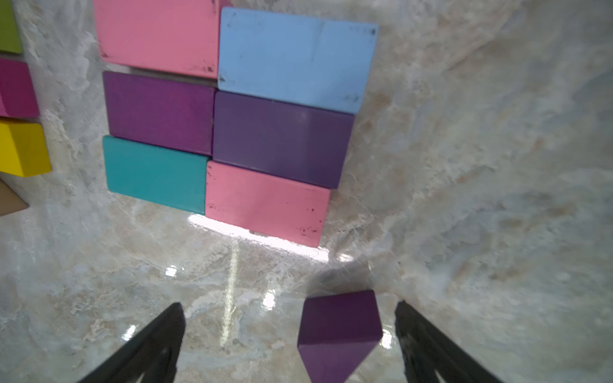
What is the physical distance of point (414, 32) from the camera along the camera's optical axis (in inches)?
3.46

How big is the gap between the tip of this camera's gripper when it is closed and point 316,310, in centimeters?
3.3

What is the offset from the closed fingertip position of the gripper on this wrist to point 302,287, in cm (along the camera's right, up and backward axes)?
(0.5, -0.5, -3.8)

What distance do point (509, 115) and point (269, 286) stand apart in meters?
0.145

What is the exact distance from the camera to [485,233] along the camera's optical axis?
104 mm

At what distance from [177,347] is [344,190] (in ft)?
0.323

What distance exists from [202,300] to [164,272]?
3.3 cm

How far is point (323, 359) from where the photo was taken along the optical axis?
0.108 metres

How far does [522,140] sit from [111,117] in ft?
0.630

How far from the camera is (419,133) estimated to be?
0.098 m

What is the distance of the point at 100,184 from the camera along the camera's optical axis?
0.143 m

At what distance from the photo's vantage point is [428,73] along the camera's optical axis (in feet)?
0.298

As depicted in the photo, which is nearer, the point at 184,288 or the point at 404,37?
the point at 404,37

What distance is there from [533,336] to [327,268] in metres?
0.112

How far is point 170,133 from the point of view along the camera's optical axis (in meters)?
0.106

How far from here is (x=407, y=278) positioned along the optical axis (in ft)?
0.387

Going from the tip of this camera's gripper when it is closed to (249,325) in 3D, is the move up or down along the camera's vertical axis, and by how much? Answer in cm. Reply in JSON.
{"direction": "down", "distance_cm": 3.7}

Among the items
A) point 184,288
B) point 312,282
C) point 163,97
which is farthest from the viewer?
point 184,288

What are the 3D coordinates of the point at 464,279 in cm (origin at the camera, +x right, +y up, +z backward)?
(9.0, -4.3, -11.2)

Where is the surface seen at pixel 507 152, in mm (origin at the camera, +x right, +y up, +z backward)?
(93, 16, -93)

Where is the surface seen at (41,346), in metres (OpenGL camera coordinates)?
(-0.254, -0.146, -0.215)

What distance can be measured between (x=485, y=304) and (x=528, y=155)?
2.90 inches

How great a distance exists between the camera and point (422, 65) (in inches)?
3.56

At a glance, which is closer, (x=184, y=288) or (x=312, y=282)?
(x=312, y=282)

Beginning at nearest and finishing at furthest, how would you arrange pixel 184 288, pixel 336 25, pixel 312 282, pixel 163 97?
pixel 336 25
pixel 163 97
pixel 312 282
pixel 184 288

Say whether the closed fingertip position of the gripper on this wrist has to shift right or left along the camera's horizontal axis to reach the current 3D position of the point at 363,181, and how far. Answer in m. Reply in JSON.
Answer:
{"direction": "right", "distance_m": 0.035}
